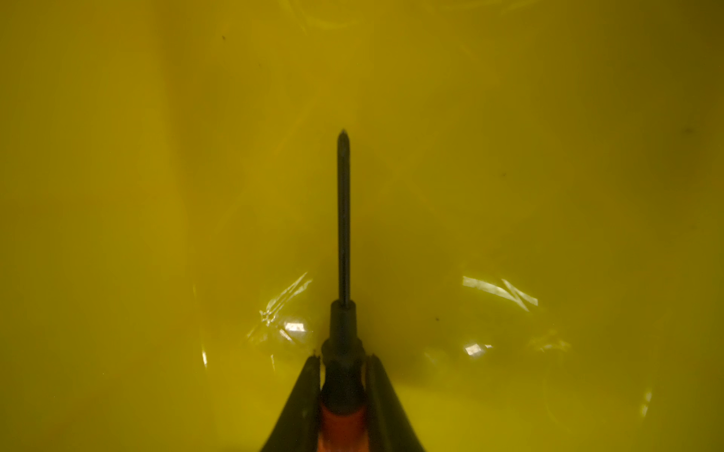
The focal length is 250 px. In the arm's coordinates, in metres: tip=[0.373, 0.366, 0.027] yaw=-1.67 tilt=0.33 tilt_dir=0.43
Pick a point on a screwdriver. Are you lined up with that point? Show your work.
Screwdriver: at (343, 234)
Going straight down, the gripper lands at: (341, 370)
Offset right in the image ≈ 0.001 m
Offset up in the image ≈ 0.049 m
Image right, in the arm's axes = (cos(yaw), sin(yaw)) = (cos(-1.67), sin(-1.67)) = (-0.099, -0.995)
Image up, in the arm's axes = (-sin(yaw), cos(yaw)) = (0.995, -0.099)
Move = offset right × image right + offset up × image up = 0.001 × (-0.099, -0.995) + 0.049 × (0.995, -0.099) = (0.049, -0.006) m
Goal = tip + move = (0.373, 0.366) + (0.049, -0.006) = (0.422, 0.360) m
Distance to move = √(0.049² + (-0.006)²) = 0.049 m
Lined up (within 0.02 m)? 0.049 ≥ 0.02, so no
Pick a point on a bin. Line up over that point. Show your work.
Bin: at (549, 156)
Going straight down, the gripper lands at: (341, 370)
Offset right in the image ≈ 0.059 m
Offset up in the image ≈ 0.071 m
Image right, in the arm's axes = (cos(yaw), sin(yaw)) = (cos(-1.67), sin(-1.67)) = (-0.099, -0.995)
Image up, in the arm's axes = (-sin(yaw), cos(yaw)) = (0.995, -0.099)
Move = offset right × image right + offset up × image up = 0.059 × (-0.099, -0.995) + 0.071 × (0.995, -0.099) = (0.065, -0.066) m
Goal = tip + move = (0.373, 0.366) + (0.065, -0.066) = (0.438, 0.300) m
Distance to move = √(0.065² + (-0.066)²) = 0.093 m
Lined up to begin with (within 0.02 m)? 0.093 ≥ 0.02, so no
